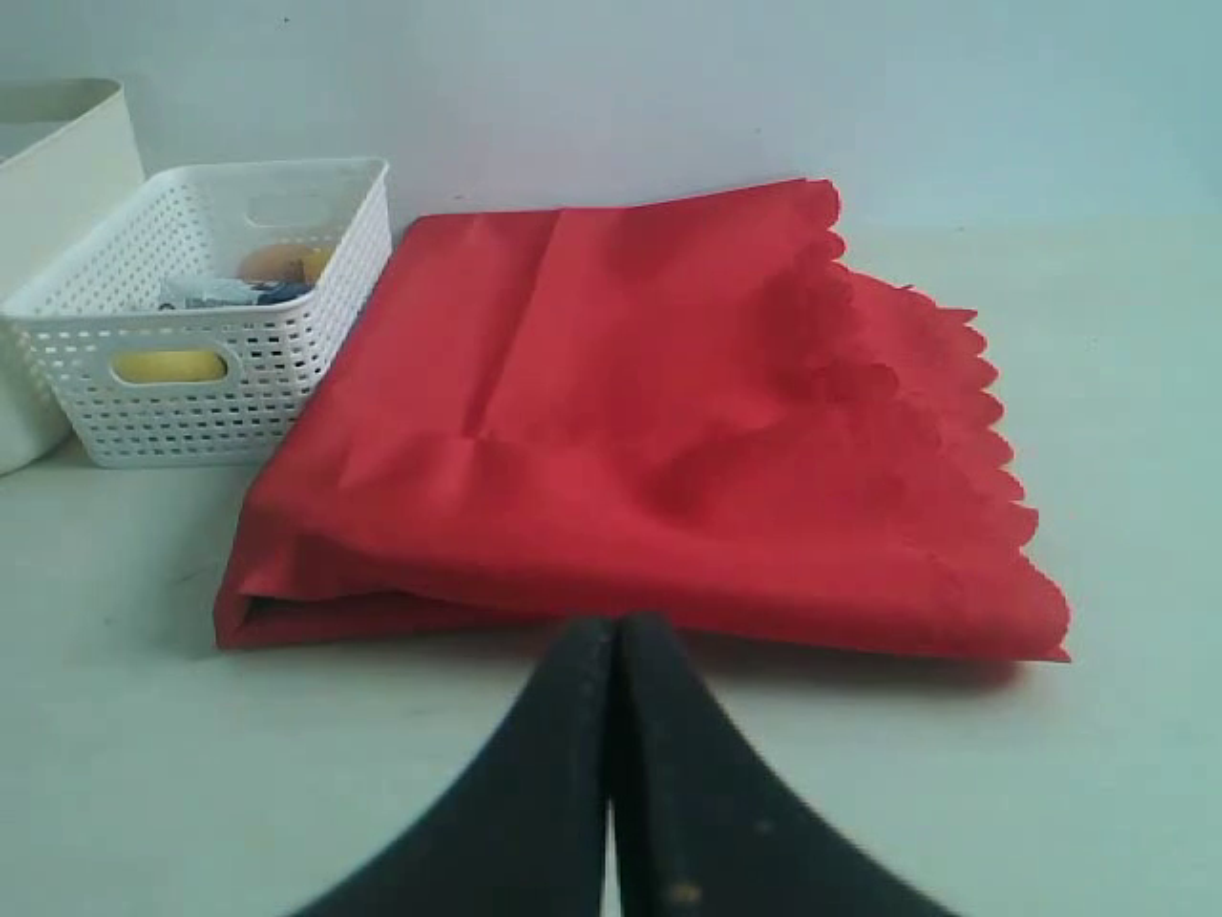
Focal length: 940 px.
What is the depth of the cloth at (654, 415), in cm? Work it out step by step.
Real size: about 33.3 cm
Edges: (306, 409), (993, 421)
Apparent size = sqrt((993 - 306)^2 + (421 - 409)^2) = 687 px
Distance from the camera = focal length * real size / apparent size = 940 * 33.3 / 687 = 45.6 cm
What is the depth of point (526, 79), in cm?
62.4
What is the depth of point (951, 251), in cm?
64.8
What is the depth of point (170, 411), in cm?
45.8
